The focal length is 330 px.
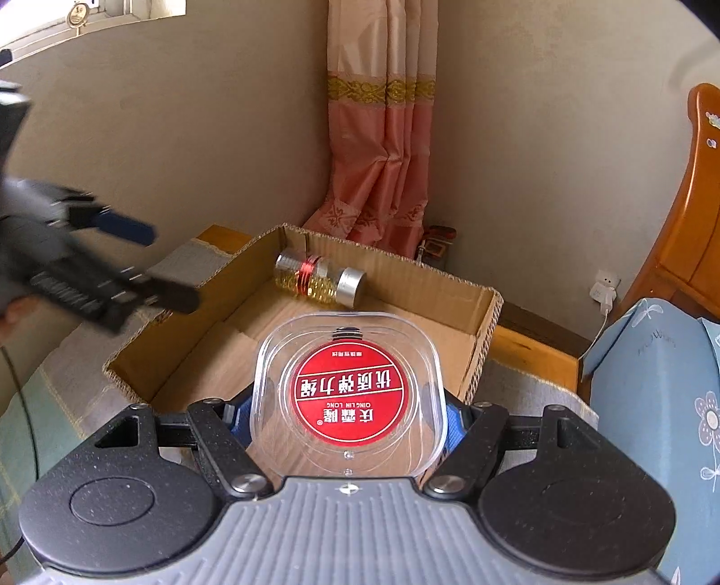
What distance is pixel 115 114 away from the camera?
31.2 cm

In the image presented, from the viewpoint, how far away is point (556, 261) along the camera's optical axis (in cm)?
89.4

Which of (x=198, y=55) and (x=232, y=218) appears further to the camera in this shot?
(x=232, y=218)

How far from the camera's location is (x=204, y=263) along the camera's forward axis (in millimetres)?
421

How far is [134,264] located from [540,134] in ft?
3.207

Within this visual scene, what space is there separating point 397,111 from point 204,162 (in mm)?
393

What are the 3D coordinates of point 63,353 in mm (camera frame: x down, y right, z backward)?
(55, -352, -298)

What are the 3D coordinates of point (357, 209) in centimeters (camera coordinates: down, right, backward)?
(-22.9, 2.1, -74.9)

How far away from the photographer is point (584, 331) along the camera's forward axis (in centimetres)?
96.3

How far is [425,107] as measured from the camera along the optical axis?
0.646 metres

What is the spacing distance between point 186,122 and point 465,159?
0.757 m

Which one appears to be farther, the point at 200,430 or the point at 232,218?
the point at 232,218

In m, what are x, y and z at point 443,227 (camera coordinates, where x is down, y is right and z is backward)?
(-0.259, 0.301, -1.019)

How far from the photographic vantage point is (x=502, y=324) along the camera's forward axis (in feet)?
3.444

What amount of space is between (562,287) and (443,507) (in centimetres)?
111.5

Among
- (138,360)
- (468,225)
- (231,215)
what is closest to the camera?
(138,360)

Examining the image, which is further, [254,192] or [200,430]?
[254,192]

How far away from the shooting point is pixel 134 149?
1.213ft

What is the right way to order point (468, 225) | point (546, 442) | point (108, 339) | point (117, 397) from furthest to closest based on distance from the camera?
point (468, 225) > point (108, 339) > point (117, 397) > point (546, 442)

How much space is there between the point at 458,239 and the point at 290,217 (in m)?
0.559

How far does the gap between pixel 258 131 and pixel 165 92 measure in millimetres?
232

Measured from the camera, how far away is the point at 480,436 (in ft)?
0.235

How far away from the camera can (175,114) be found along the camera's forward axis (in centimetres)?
39.9
